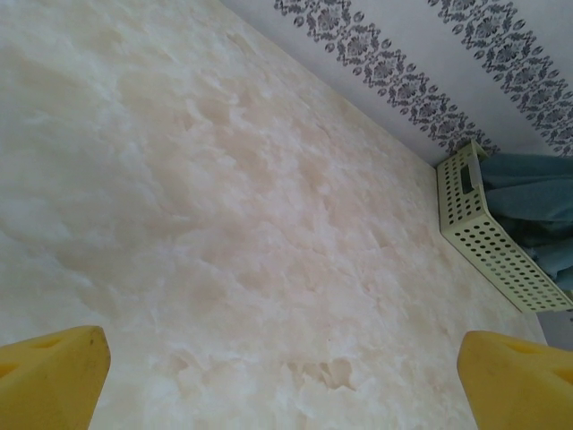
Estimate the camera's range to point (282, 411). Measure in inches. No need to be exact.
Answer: Maybe 10 in.
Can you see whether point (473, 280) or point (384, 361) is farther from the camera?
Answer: The more distant is point (473, 280).
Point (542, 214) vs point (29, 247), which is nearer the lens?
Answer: That's point (29, 247).
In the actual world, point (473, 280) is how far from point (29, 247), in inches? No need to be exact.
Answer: About 24 in.
